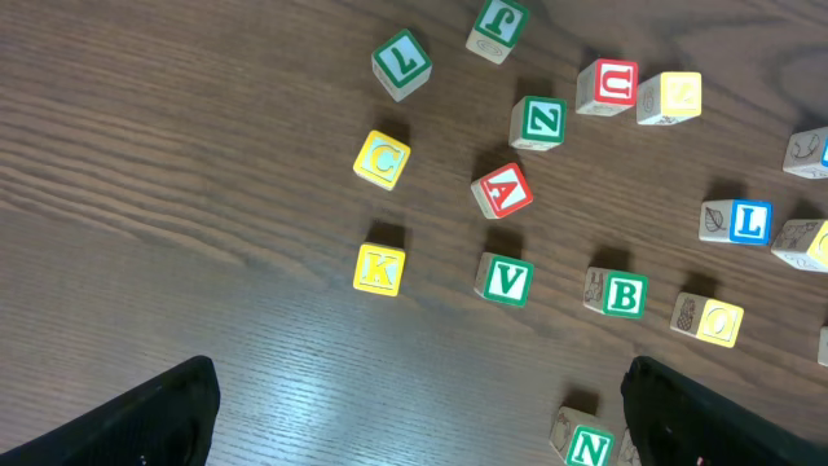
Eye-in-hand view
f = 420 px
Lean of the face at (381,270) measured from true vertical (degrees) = 89°
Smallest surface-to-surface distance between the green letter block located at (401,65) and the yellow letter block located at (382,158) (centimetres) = 3cm
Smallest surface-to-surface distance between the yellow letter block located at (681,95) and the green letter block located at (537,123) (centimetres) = 7cm
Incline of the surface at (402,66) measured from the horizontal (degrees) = 2°
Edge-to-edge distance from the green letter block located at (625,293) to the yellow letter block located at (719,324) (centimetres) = 4cm
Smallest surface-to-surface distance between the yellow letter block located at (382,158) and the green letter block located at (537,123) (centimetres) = 7cm
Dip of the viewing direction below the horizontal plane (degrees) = 86°
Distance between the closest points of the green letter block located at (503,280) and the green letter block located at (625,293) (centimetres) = 5cm
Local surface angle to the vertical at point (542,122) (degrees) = 89°
